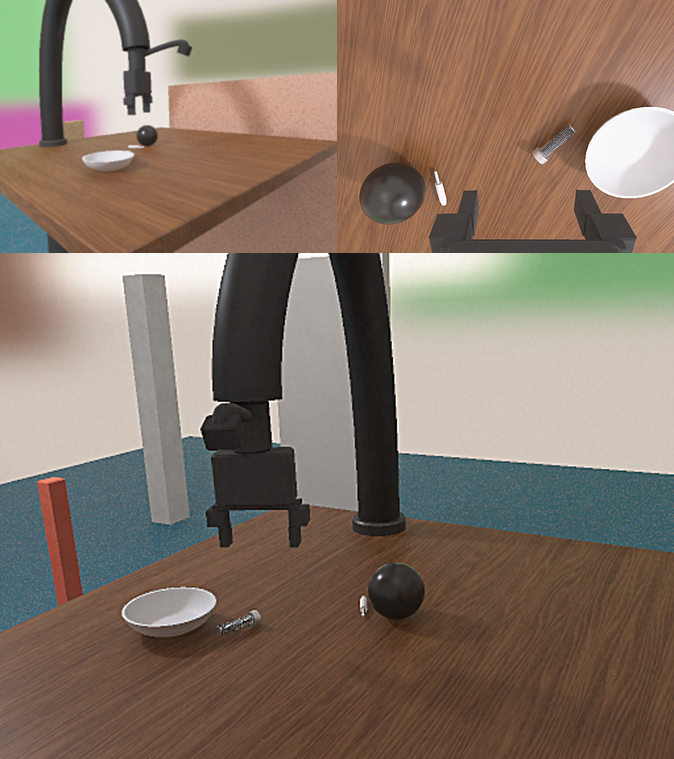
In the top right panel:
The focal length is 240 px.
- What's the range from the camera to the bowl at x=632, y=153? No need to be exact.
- 11 inches
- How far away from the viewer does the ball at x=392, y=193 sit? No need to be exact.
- 9 inches
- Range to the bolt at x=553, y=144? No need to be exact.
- 10 inches
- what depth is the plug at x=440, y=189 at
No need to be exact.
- 12 inches
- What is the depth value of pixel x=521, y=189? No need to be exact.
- 12 inches
